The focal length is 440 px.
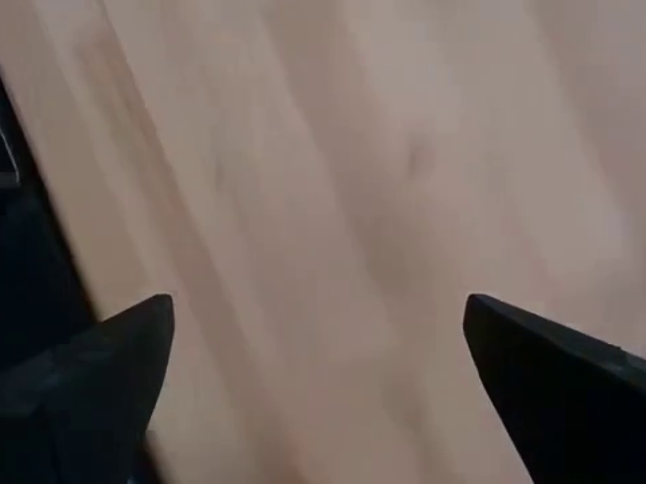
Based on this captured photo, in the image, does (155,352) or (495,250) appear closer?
(155,352)

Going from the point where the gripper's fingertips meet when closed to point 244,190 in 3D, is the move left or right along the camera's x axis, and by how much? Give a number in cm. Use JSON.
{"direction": "left", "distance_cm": 5.1}

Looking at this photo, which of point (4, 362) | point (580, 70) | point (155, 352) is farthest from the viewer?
point (4, 362)

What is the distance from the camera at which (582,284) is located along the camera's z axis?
265mm

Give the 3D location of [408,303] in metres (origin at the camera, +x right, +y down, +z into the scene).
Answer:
(0.052, 0.038, 0.275)

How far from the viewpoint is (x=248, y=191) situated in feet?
0.92

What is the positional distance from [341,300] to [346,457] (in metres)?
0.10

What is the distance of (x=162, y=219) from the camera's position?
286 millimetres

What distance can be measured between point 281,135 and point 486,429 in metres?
0.22

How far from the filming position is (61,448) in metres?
0.06

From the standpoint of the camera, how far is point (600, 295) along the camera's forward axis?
0.868 ft

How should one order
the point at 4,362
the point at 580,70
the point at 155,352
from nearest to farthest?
1. the point at 155,352
2. the point at 580,70
3. the point at 4,362

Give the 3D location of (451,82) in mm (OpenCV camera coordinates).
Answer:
(75, -94, 265)

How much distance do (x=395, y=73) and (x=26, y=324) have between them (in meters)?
0.31

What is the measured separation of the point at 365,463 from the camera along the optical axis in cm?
28.4

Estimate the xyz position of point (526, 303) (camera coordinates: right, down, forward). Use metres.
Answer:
(0.119, 0.036, 0.269)

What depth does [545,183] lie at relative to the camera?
0.26 metres

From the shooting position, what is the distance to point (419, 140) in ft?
0.88

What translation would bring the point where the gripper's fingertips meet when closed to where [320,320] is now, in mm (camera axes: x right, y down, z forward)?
(-2, 32, 171)

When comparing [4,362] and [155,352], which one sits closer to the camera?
[155,352]

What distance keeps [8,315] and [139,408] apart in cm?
28.6

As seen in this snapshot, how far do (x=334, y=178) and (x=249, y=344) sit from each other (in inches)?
4.81

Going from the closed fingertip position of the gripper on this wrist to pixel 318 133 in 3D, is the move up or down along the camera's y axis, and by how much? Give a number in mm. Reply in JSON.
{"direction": "up", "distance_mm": 86}

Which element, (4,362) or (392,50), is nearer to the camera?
(392,50)

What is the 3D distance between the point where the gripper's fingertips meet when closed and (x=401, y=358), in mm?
183

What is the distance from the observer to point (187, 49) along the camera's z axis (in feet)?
0.91

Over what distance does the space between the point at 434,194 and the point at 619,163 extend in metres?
0.10
